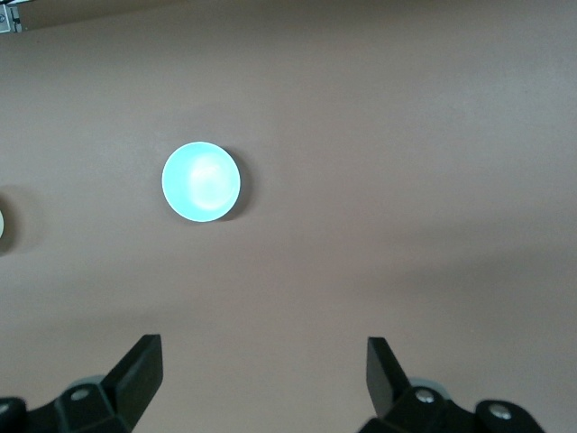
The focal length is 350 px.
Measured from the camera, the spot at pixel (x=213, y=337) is 59.9 centimeters away.
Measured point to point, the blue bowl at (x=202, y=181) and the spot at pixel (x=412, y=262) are 36.4 centimeters apart.
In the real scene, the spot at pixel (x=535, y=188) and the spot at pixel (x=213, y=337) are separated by 57.8 centimeters, point to point.
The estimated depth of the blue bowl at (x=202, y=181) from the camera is 56.5 centimeters.
